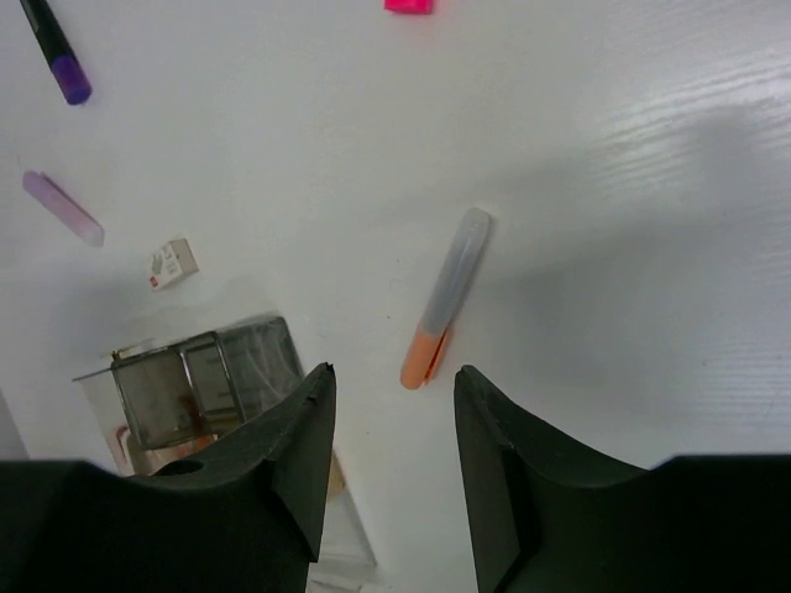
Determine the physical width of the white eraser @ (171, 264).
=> 3.1 cm
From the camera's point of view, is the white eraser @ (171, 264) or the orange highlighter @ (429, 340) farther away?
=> The white eraser
